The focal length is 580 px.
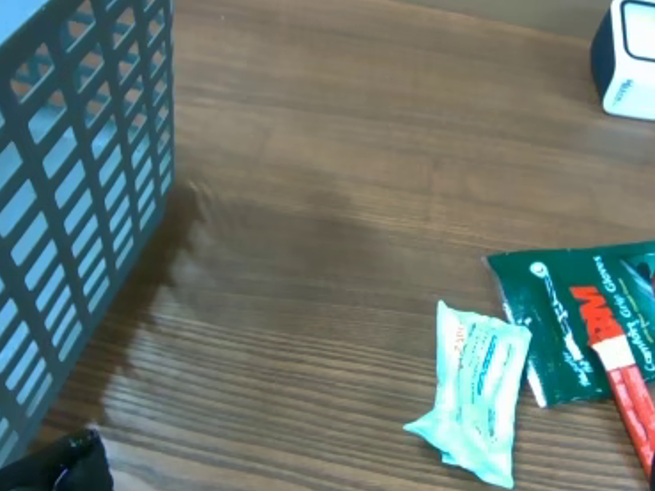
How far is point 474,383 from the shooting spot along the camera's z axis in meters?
0.397

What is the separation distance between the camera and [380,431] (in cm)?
40.4

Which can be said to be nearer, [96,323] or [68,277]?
[68,277]

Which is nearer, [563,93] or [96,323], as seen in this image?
[96,323]

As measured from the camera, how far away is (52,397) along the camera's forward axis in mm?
380

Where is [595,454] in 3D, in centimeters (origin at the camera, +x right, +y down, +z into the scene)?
(19.9, 15.6, 40.4)

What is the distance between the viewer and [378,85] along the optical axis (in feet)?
2.076

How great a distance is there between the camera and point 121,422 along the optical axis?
1.302 ft

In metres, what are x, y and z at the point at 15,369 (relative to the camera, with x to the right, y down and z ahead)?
(-0.161, 0.065, 0.316)

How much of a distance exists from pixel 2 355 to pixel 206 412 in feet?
0.474

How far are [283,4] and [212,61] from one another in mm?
140

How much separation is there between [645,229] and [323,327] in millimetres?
340

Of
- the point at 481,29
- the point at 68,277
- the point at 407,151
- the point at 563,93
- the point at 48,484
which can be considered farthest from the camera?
the point at 481,29

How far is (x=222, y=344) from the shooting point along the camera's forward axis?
0.436 m

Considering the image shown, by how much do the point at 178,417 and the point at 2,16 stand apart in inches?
10.81

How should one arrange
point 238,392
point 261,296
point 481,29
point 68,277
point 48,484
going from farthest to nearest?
1. point 481,29
2. point 261,296
3. point 238,392
4. point 68,277
5. point 48,484

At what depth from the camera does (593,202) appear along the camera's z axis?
0.557 meters

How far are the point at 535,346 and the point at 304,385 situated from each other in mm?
182

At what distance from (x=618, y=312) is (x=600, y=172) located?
190 millimetres

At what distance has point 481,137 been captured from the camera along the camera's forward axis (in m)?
0.599

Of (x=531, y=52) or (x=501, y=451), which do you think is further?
(x=531, y=52)

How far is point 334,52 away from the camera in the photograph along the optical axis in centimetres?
66.0

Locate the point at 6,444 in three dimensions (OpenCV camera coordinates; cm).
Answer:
(-17.5, 10.9, 33.3)
